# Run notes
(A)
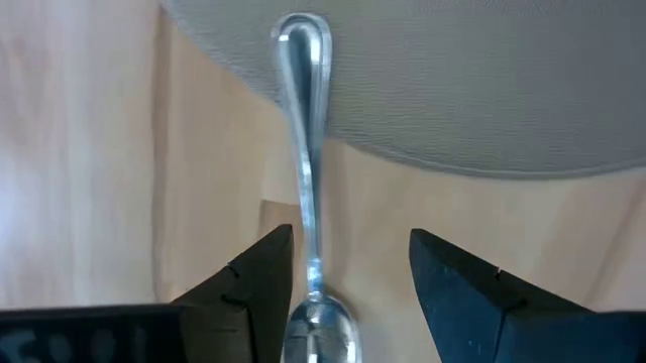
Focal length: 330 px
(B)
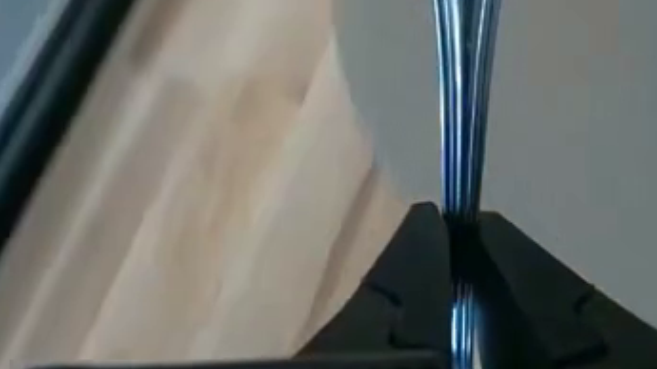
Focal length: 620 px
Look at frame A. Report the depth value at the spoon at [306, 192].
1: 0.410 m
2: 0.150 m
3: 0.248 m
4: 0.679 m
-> 2
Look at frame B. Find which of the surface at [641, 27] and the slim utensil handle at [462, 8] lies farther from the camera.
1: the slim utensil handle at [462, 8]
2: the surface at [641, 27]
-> 2
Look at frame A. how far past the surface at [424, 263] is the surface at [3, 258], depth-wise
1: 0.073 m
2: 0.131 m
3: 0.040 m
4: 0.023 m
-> 1
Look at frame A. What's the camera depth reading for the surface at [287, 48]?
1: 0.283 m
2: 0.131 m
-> 2
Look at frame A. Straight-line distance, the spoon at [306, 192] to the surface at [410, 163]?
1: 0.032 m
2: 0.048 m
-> 2
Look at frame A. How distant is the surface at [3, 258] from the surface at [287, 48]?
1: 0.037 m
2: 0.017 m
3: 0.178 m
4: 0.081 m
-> 3
